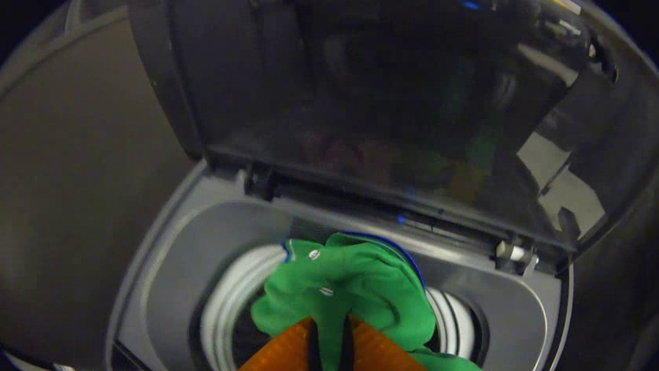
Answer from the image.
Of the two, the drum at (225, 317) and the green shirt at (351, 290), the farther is the drum.
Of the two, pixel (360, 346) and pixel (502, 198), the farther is pixel (502, 198).
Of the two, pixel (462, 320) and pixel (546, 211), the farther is pixel (462, 320).
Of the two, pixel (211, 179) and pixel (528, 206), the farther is pixel (211, 179).
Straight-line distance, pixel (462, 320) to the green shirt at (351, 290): 0.142 metres.
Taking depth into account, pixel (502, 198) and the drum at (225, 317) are 0.265 metres apart.
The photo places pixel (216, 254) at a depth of 0.222 metres.
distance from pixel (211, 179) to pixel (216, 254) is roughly 0.095 metres
